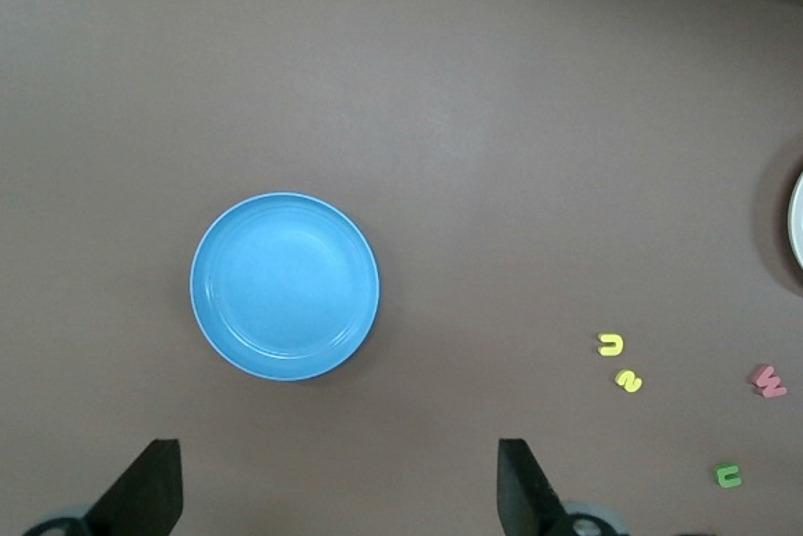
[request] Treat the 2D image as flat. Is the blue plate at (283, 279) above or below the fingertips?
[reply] The blue plate at (283, 279) appears above the fingertips in the 2D image.
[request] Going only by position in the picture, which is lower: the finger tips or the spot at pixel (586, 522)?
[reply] In the picture, the spot at pixel (586, 522) appears lower than the finger tips.
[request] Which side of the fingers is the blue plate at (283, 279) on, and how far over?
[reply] Should be 9.0 centimeters to the left.
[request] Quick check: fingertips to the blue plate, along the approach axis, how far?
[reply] 41.5 centimeters ahead.
